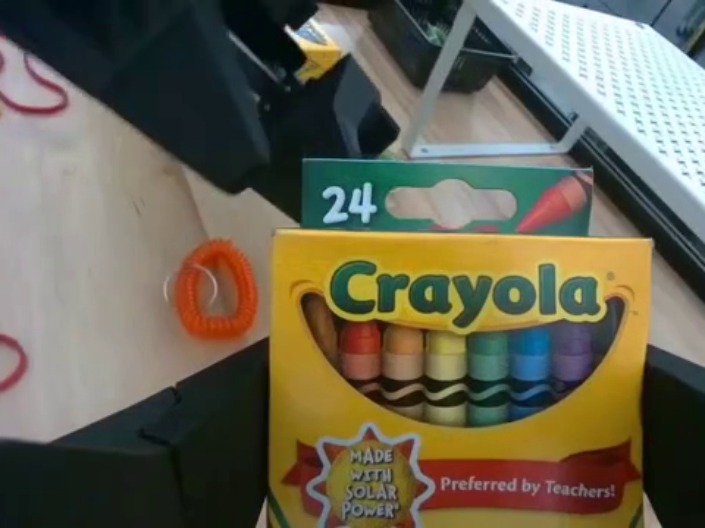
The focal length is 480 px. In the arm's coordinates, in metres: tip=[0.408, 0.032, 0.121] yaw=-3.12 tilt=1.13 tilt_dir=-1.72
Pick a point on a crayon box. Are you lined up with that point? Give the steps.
Crayon box: pixel (458, 367)
Spot straight below the gripper: (459, 347)
Error right in the picture: about -0.009 m
Error up in the picture: about -0.017 m
Picture right, in the arm's axes = (cos(yaw), sin(yaw)) = (cos(-3.12), sin(-3.12)) = (-1.000, -0.022)
Picture up, in the arm's axes = (-sin(yaw), cos(yaw)) = (0.022, -1.000)
Move = error right * picture right + error up * picture up = -0.009 * (-1.000, -0.022) + (-0.017) * (0.022, -1.000) = (0.009, 0.017) m
New position = tip + move = (0.408, 0.032) + (0.009, 0.017) = (0.417, 0.049) m
Distance to move = sqrt(0.009^2 + 0.017^2) = 0.019 m
Lined up (within 0.02 m)? 0.019 < 0.02, so yes
